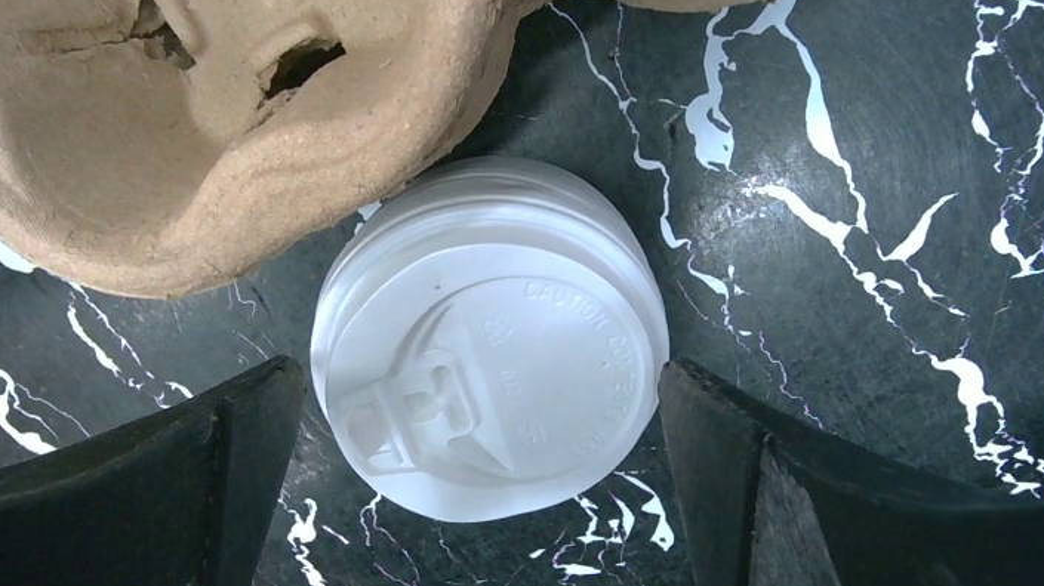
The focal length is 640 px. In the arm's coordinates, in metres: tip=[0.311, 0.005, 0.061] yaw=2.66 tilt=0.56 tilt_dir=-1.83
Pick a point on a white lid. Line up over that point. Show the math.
White lid: pixel (489, 336)
Going straight down, the gripper lands at: (476, 370)
Error right in the picture ~ 0.003 m
Error up in the picture ~ 0.011 m
Picture right, in the arm's axes = (cos(yaw), sin(yaw)) = (cos(2.66), sin(2.66)) = (-0.886, 0.463)
Picture up, in the arm's axes = (-sin(yaw), cos(yaw)) = (-0.463, -0.886)
Move = error right * picture right + error up * picture up = 0.003 * (-0.886, 0.463) + 0.011 * (-0.463, -0.886) = (-0.008, -0.008) m
Goal = tip + move = (0.311, 0.005) + (-0.008, -0.008) = (0.303, -0.003) m
Distance to move = sqrt((-0.008)**2 + (-0.008)**2) = 0.011 m
Lined up before the move (within 0.02 m)? 0.011 < 0.02, so yes
